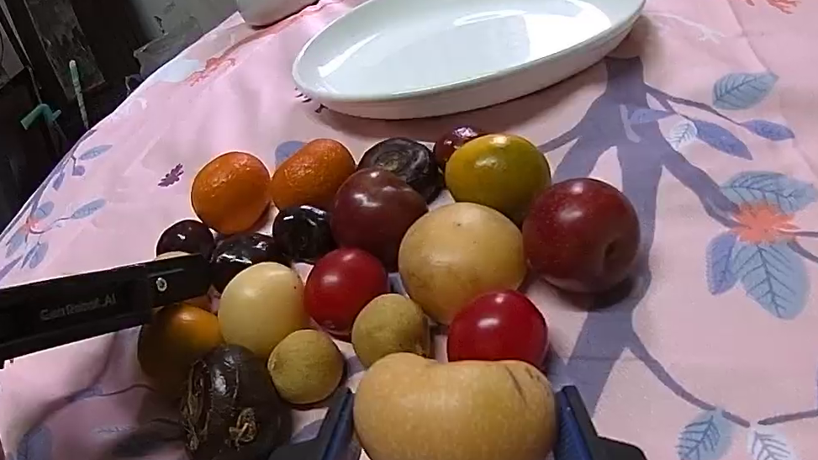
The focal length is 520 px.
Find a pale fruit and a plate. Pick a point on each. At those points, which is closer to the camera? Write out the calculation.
Pale fruit: pixel (445, 428), depth ≈ 9.8 cm
Plate: pixel (492, 34), depth ≈ 36.0 cm
Compare the depths: 9.8 < 36.0
Closer to the camera: pale fruit
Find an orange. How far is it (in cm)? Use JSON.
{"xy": [230, 192], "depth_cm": 25.2}
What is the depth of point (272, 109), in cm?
38.4
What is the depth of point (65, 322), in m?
0.12
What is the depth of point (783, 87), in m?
0.23
